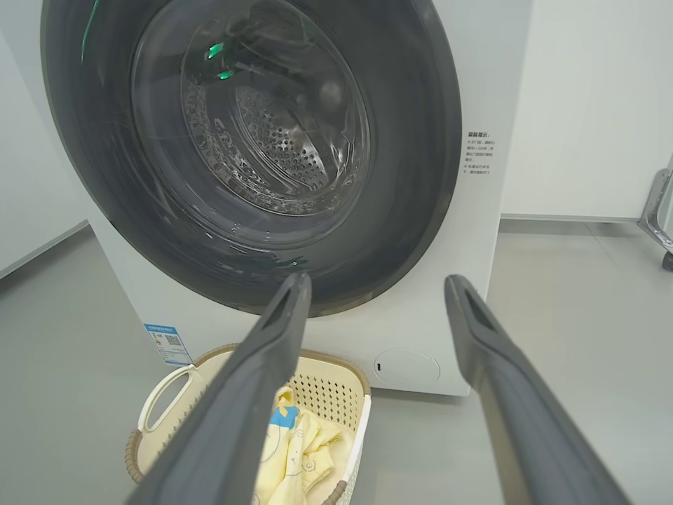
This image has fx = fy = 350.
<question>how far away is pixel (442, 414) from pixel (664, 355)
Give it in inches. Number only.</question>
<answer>17.6</answer>
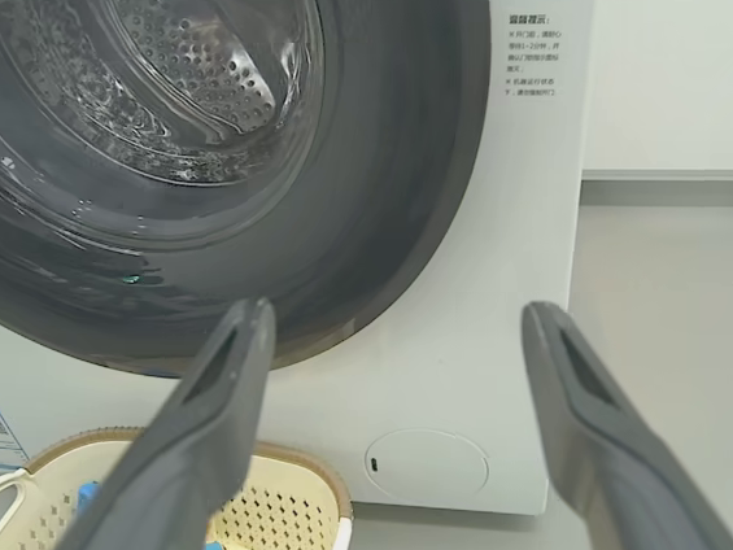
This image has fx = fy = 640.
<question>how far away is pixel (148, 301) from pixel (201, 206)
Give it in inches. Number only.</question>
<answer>2.8</answer>
